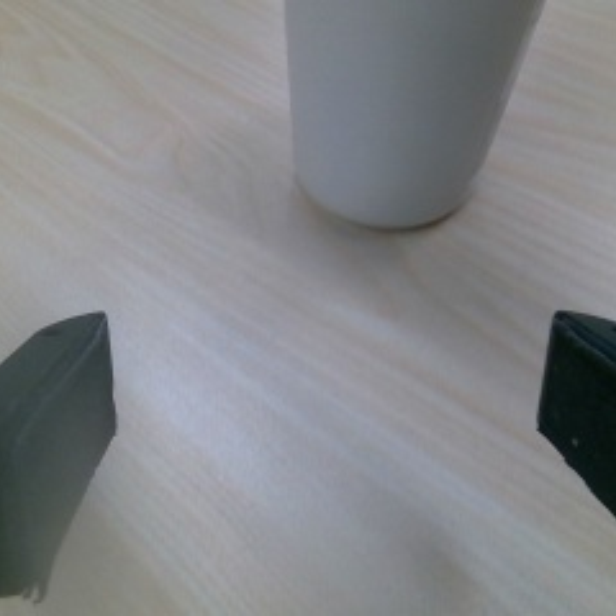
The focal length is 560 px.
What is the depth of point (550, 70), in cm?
25.3
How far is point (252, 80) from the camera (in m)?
0.258
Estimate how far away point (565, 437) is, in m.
0.090
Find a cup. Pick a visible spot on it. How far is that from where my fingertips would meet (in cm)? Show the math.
Where the fingertips would meet: pixel (320, 340), depth ≈ 11.2 cm
Cup: pixel (406, 103), depth ≈ 15.4 cm
Ahead = object depth - fingertip depth = 15.4 - 11.2 = 4.2 cm
Right of the fingertips ≈ 2.7 cm
Down from the fingertips ≈ -6.3 cm
Distance = √(ahead² + right² + down²) = √(4.2² + 2.7² + (-6.3)²) = 8.0 cm
